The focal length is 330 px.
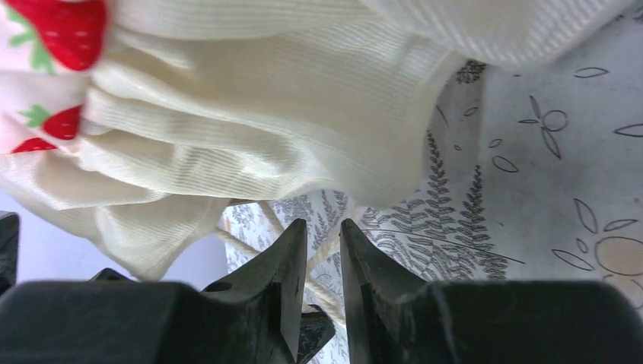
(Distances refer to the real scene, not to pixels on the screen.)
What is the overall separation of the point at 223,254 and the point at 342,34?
58.6 centimetres

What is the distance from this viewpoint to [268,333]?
61 millimetres

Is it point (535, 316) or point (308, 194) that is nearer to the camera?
point (535, 316)

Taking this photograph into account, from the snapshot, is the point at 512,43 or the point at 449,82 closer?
the point at 512,43

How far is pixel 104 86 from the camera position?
0.215 ft

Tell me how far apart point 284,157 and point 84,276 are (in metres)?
0.559

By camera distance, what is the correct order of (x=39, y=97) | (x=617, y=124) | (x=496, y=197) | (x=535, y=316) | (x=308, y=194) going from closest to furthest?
(x=535, y=316) → (x=39, y=97) → (x=617, y=124) → (x=496, y=197) → (x=308, y=194)

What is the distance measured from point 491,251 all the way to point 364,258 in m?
0.058

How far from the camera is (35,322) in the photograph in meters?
0.031

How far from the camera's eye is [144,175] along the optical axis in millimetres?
90

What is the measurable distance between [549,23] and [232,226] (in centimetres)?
47.2

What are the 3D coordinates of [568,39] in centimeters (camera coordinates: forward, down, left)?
(6.4, -2.8, -4.9)

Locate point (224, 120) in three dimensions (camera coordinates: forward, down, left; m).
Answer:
(0.076, -0.014, 0.022)

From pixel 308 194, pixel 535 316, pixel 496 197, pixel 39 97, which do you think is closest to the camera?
pixel 535 316

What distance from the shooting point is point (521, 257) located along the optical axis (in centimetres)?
11.2

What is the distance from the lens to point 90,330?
0.031m

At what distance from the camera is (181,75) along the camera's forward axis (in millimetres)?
68

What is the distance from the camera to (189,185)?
98mm

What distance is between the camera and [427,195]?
14.6cm

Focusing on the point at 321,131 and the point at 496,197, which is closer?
the point at 321,131

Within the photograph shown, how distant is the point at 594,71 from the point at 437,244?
0.276ft

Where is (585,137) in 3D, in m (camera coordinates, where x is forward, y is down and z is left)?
(0.092, -0.013, -0.075)

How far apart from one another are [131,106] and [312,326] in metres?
0.140
